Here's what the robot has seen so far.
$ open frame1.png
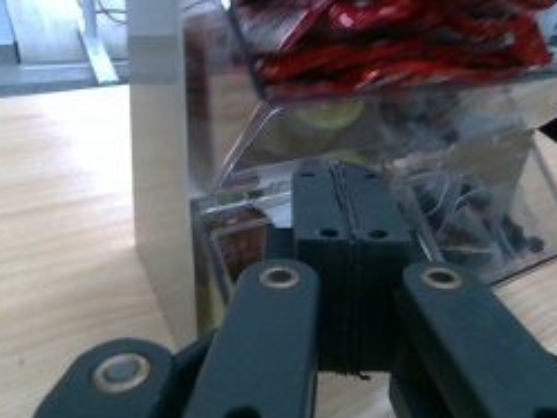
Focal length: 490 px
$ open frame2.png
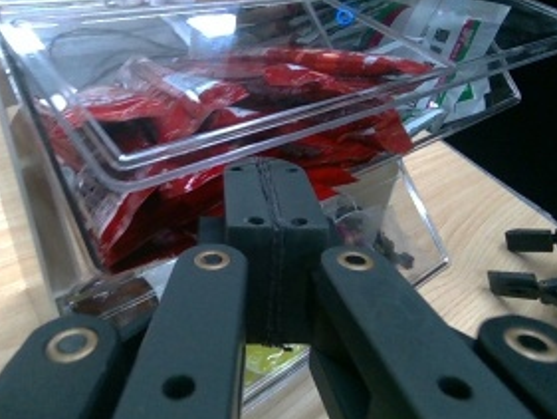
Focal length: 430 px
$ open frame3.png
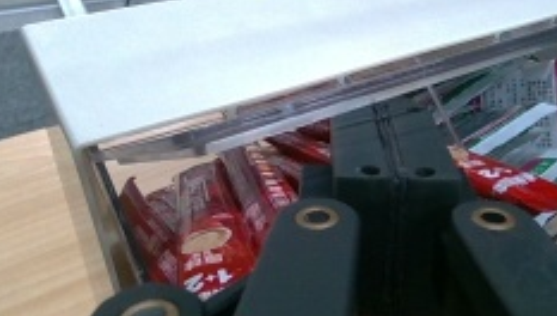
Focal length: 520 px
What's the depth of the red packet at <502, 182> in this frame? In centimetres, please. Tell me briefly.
Maybe 16.4cm.
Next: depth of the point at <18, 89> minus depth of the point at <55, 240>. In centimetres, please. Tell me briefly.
by 102.3cm
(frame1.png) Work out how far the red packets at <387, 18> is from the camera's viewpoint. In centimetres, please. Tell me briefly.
15.5cm or so.
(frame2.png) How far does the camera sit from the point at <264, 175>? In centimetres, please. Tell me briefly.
Somewhere near 11.2cm.
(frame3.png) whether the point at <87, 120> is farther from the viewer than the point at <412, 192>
yes
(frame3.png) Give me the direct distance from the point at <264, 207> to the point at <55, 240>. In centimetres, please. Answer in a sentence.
It's about 29.4cm.
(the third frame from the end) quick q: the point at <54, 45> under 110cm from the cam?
no
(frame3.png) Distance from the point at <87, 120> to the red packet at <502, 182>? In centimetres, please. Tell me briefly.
About 13.0cm, straight-line.
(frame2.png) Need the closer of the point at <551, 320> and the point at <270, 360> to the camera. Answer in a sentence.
The point at <270, 360> is closer to the camera.
